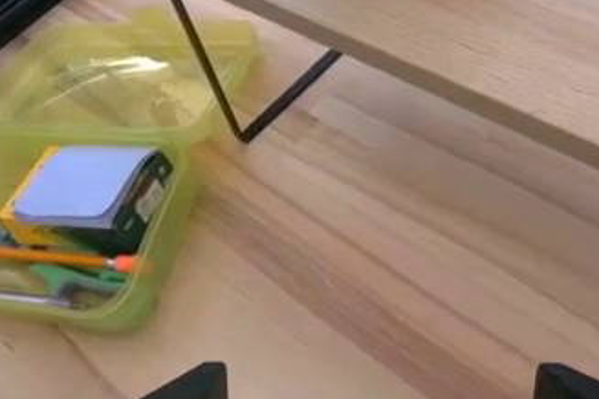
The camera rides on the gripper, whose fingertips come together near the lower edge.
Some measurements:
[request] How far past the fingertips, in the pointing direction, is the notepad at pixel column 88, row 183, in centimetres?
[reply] For the fingertips to be even with the notepad at pixel column 88, row 183, the arm must advance 29.2 cm.
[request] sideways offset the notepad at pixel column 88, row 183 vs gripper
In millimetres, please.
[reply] To line the gripper up with the notepad at pixel column 88, row 183, it needs to move 169 mm to the left.
